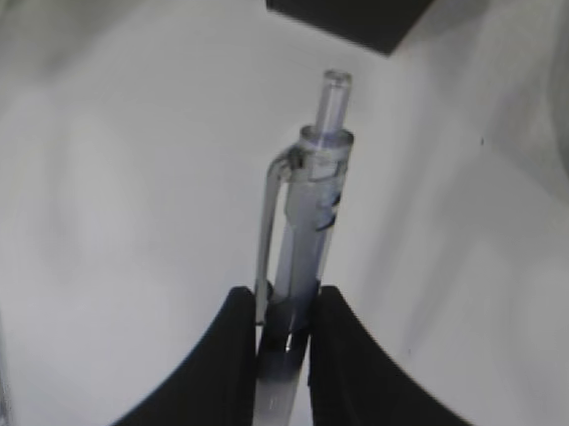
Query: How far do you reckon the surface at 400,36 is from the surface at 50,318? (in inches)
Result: approximately 9.0 inches
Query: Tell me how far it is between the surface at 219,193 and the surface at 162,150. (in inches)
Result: approximately 1.5 inches
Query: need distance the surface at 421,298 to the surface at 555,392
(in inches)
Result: approximately 3.5 inches
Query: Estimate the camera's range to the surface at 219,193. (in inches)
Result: approximately 10.3 inches
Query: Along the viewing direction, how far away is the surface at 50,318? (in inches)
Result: approximately 10.2 inches
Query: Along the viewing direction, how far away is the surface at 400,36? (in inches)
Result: approximately 9.4 inches
